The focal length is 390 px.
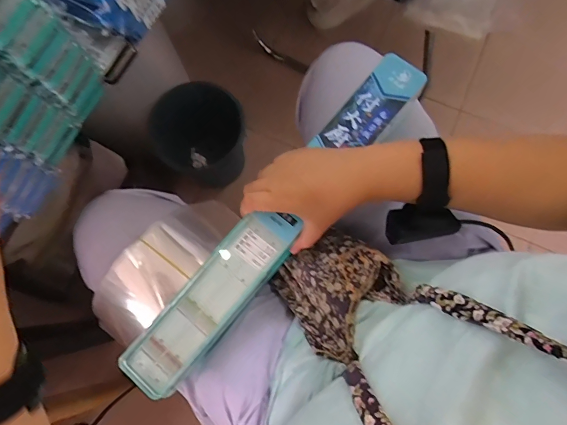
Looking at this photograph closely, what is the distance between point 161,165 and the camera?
93.3cm

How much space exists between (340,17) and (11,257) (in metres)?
0.995

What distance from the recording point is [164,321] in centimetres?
40.1

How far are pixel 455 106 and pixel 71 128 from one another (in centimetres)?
94.7

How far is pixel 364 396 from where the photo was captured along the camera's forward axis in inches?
9.31

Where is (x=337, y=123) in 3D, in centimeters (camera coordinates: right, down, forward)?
(6.0, -9.8, 43.1)

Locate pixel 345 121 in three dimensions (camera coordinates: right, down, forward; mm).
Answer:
(69, -101, 430)

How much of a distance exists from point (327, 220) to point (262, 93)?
91.8cm

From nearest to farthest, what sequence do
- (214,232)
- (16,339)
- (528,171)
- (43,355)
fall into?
(16,339) < (528,171) < (214,232) < (43,355)

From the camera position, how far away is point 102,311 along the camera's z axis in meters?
0.470

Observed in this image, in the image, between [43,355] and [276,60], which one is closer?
[43,355]

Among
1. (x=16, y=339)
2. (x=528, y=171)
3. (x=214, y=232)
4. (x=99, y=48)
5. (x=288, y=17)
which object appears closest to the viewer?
(x=16, y=339)

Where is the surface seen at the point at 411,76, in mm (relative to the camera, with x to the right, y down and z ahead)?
(142, -151, 434)

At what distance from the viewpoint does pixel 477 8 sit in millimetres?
665

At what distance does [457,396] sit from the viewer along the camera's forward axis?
7.85 inches

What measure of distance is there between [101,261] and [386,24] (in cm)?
88.6

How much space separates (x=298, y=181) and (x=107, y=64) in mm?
265

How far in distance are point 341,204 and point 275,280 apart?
0.148 m

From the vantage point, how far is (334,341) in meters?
0.368

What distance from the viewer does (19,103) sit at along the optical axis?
14.08 inches

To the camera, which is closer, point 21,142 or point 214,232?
point 21,142

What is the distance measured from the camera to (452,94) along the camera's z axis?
103.2cm

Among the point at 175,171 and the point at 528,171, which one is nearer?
the point at 528,171
